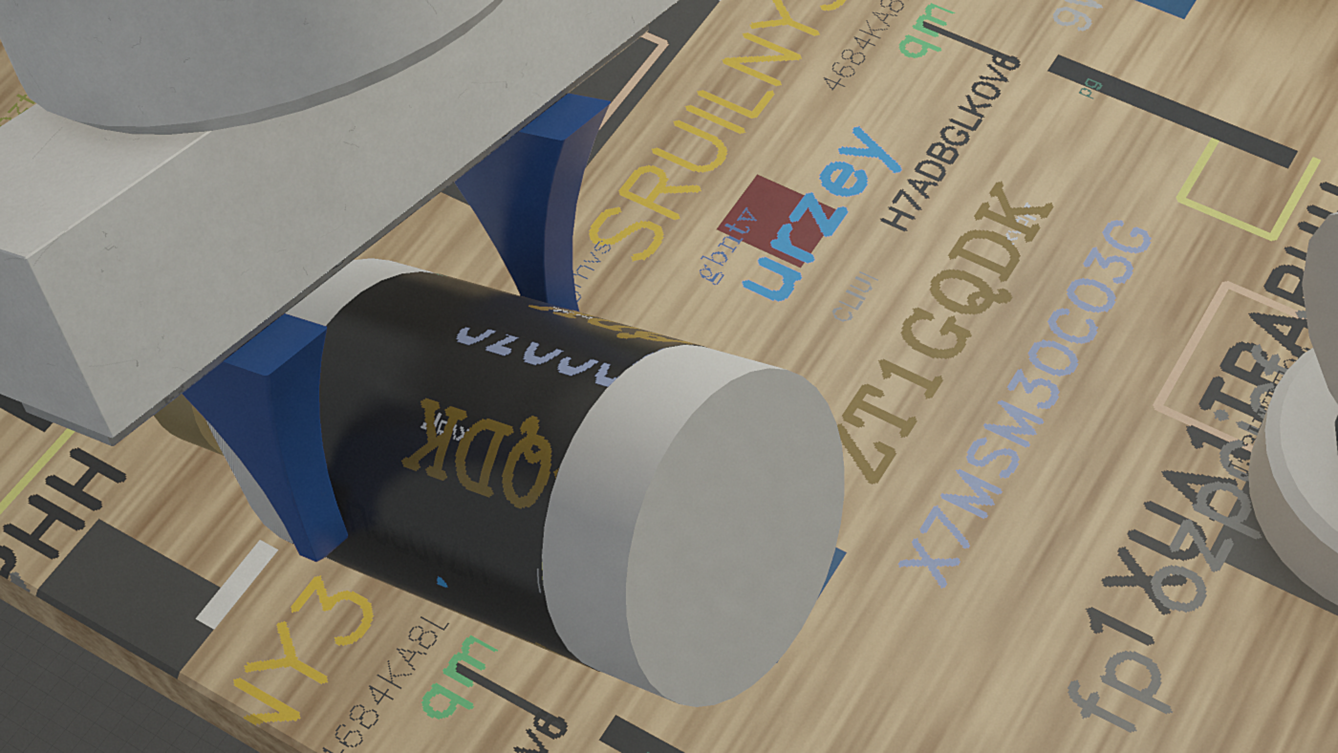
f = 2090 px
Input: Tell me the distance from the camera to the bottle at pixel <568, 477>.
Output: 27.8 centimeters.
Input: Is the surface at <1302, 430> at less than 50 centimeters from the camera? (Y/N)
Output: N.
Input: How far into the scene is the surface at <1294, 523>, counting from the camera?
Output: 68.4 centimeters.
Input: Which is nearer to us in this shot, the surface at <922, 296> or the surface at <377, 117>?
Output: The surface at <377, 117>.
Input: Say whether the surface at <72, 145> is located less than 40 centimeters from the camera that shot this. (Y/N)
Output: Y.
Input: What's nearer the camera in this picture, the surface at <804, 614> or the surface at <1335, 310>?
Output: The surface at <804, 614>.
